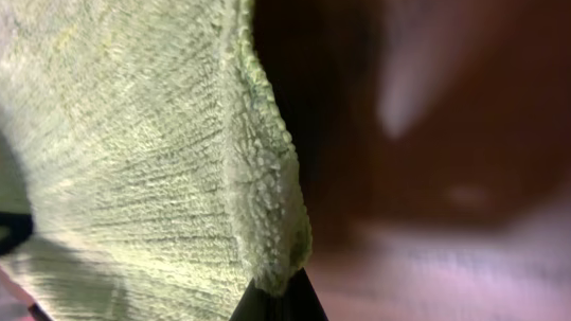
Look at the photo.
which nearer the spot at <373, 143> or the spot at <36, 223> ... spot at <373, 143>
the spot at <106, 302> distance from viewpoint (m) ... 0.20
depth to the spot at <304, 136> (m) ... 0.10
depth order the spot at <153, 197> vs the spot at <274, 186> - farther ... spot at <153, 197>
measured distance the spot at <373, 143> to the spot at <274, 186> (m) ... 0.03
